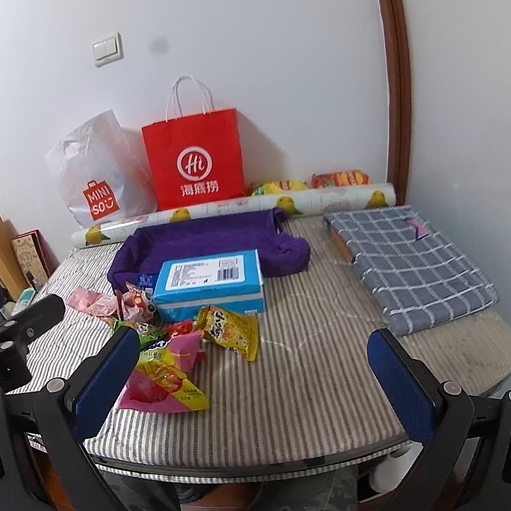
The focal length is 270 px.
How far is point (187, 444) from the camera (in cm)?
22.1
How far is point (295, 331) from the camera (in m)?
0.347
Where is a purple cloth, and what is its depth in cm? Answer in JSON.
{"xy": [283, 255], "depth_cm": 44.3}
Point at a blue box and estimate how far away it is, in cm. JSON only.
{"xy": [228, 281], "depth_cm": 36.2}
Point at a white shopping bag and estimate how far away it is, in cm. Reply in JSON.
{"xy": [102, 182], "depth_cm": 57.6}
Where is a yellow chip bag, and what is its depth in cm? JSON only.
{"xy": [235, 331], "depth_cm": 31.2}
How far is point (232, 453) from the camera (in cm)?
21.2
